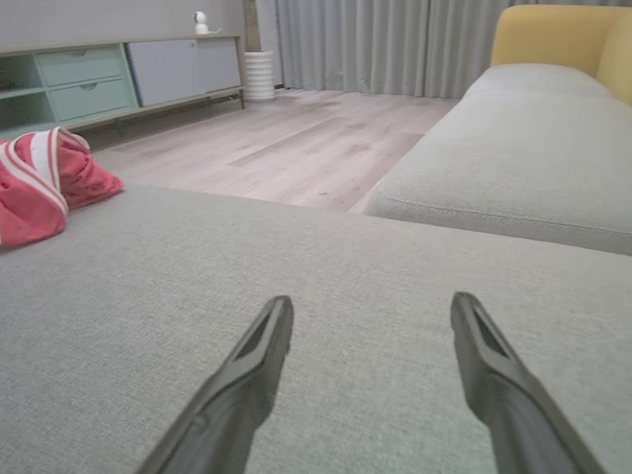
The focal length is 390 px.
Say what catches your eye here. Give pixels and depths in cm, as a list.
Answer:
- garment [16, 184]: 38.5 cm

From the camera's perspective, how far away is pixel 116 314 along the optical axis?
0.879 feet

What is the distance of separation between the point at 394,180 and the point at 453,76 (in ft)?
10.493

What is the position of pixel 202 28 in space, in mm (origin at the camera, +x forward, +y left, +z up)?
(2818, 738, 1378)

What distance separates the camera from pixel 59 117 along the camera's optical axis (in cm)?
196.4

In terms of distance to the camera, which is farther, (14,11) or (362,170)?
(14,11)

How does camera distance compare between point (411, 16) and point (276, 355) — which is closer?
point (276, 355)

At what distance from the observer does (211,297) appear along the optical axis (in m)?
0.273

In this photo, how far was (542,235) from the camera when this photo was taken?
0.470 metres

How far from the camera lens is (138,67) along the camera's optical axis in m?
2.261

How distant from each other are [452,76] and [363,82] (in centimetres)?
81.4

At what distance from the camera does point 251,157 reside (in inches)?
77.78

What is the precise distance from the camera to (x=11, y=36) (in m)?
2.060

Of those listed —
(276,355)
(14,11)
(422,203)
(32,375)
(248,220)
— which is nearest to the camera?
(276,355)

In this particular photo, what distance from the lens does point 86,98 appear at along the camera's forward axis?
6.779ft

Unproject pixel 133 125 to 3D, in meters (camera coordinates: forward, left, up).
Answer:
(2.708, 1.148, 0.699)

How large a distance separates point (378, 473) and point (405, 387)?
4.7 cm

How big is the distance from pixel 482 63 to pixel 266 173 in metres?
2.440
